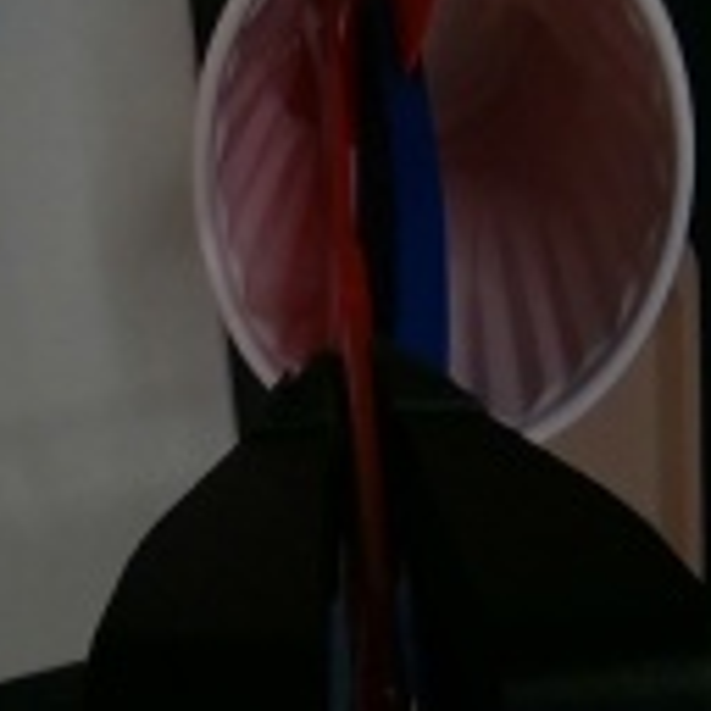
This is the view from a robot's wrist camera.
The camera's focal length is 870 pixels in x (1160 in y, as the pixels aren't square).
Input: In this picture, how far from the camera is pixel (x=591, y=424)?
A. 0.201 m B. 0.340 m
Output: B
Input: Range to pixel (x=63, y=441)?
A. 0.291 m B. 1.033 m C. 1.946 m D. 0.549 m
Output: A
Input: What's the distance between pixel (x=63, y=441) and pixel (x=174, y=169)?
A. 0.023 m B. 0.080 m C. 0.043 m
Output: B
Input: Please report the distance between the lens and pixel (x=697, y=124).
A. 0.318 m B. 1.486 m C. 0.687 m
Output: A
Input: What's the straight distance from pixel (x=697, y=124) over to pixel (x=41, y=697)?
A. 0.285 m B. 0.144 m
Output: A
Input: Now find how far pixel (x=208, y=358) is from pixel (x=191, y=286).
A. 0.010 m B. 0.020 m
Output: B
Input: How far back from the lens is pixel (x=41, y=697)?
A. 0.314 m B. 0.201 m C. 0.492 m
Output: A
